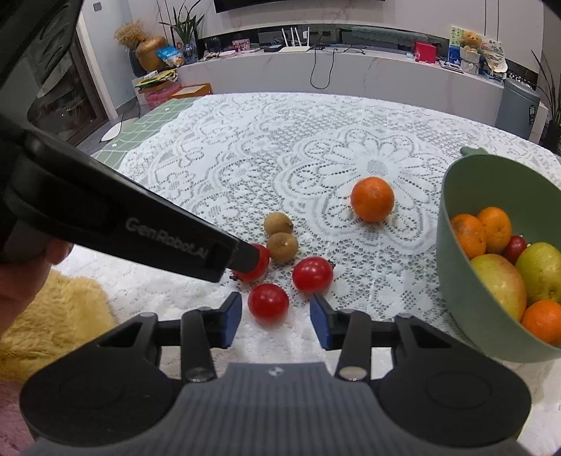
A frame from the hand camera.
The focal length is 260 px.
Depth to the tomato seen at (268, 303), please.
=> approx. 19 cm
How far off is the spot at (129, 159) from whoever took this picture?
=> approx. 43 cm
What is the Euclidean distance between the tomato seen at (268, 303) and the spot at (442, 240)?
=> approx. 13 cm
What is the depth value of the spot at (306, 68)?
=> approx. 145 cm
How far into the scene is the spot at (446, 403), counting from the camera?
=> approx. 4 cm
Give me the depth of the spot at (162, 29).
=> approx. 165 cm
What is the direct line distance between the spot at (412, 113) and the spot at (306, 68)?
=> approx. 133 cm
